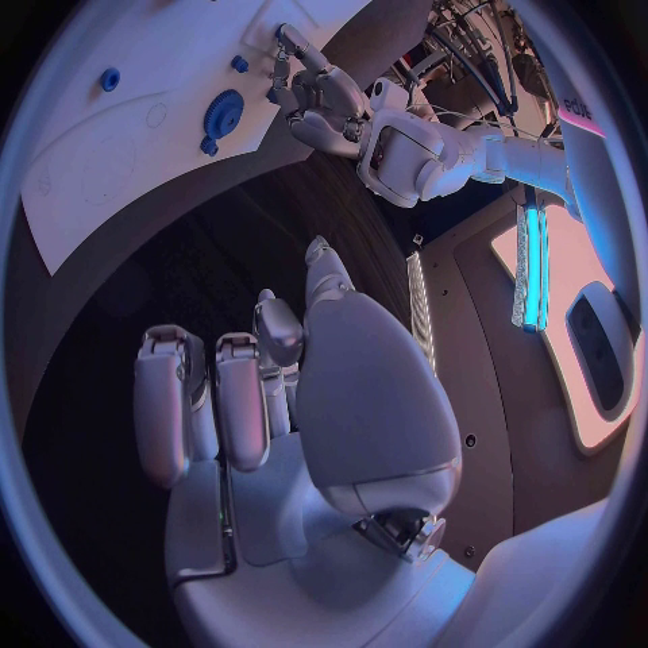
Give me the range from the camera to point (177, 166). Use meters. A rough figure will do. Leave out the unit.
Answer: 0.17
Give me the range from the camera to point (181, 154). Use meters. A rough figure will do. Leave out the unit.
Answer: 0.16
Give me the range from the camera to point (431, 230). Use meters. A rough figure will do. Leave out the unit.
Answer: 2.50
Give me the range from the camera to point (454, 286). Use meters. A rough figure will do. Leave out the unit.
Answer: 1.89
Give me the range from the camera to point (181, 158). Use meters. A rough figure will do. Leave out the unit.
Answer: 0.17
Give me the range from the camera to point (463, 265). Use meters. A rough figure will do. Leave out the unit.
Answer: 1.90
